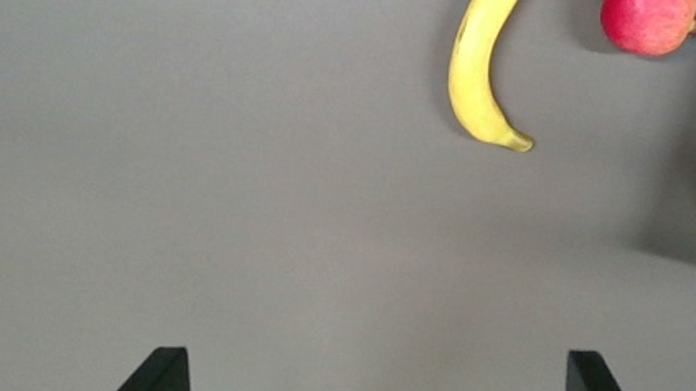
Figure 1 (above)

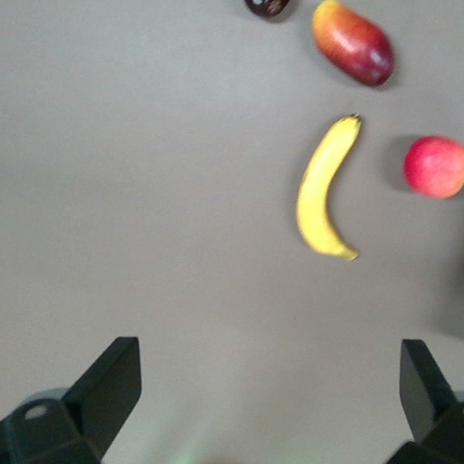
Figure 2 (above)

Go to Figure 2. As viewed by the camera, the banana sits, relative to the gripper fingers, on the right.
